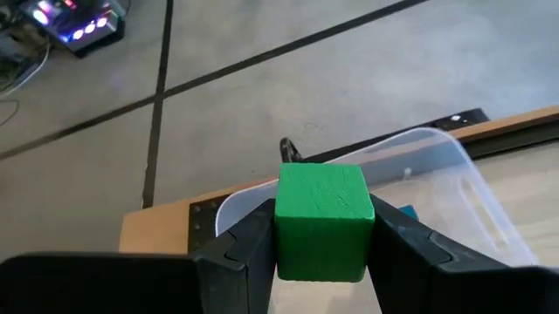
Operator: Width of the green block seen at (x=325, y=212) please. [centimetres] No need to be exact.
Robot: 3 cm.
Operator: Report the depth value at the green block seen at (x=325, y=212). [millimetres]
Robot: 85 mm.
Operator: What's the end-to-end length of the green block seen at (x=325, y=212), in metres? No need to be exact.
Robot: 0.04 m.
